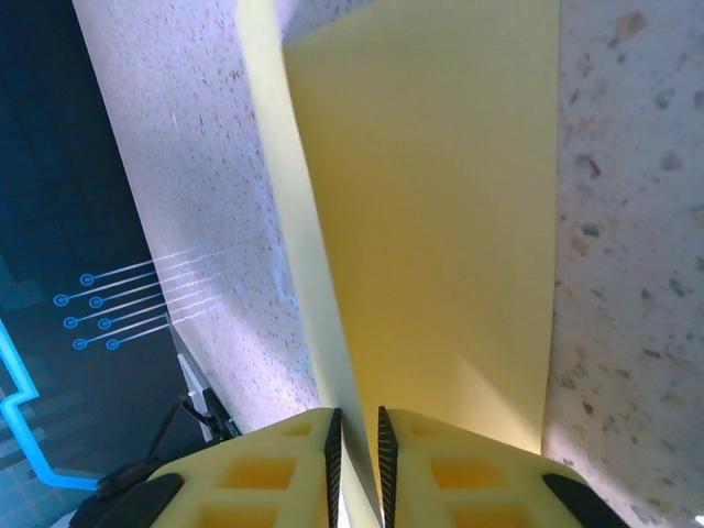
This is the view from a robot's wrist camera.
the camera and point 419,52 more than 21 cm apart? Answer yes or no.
no
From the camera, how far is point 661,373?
6.8 cm
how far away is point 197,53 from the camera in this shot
19.9 cm
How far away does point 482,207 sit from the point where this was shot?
8.8 cm
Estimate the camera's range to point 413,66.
9.2 cm
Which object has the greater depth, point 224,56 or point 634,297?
point 224,56
